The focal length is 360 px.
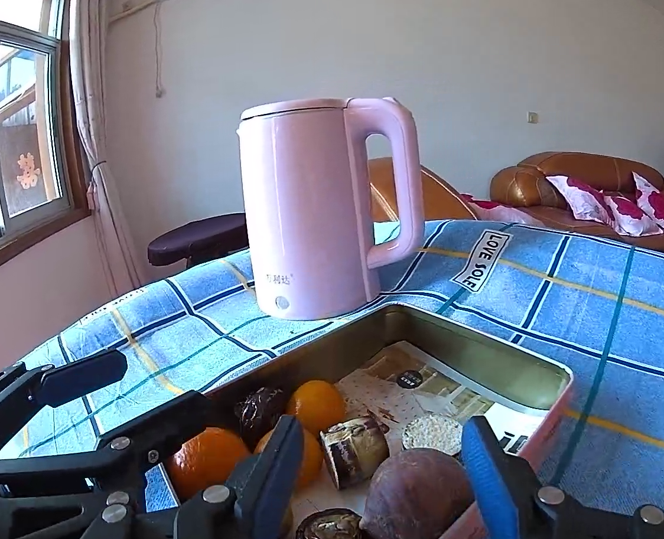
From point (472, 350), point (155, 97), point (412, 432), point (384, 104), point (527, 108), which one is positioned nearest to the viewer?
point (412, 432)

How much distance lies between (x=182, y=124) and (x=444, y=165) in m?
1.71

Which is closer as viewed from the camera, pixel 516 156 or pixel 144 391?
pixel 144 391

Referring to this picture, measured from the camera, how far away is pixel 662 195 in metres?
2.00

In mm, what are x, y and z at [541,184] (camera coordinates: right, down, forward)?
(1316, -602, 2026)

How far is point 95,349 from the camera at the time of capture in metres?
0.32

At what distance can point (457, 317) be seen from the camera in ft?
1.01

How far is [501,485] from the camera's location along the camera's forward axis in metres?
0.07

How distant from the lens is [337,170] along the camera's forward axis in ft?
1.09

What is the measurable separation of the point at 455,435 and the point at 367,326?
0.372 ft

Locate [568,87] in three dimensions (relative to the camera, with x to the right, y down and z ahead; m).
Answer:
(1.779, -1.561, 2.184)

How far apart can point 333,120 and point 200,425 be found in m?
0.28

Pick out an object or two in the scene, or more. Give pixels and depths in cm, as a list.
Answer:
- pink tin [548, 389]: 17.9 cm
- purple round fruit [416, 499]: 11.3 cm
- pink electric kettle [324, 206]: 33.8 cm

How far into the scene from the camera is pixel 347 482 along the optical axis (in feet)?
0.52

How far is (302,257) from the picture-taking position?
34.7 centimetres

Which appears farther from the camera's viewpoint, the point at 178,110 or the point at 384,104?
the point at 178,110

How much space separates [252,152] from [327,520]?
0.31 metres

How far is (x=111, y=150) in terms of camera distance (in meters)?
1.95
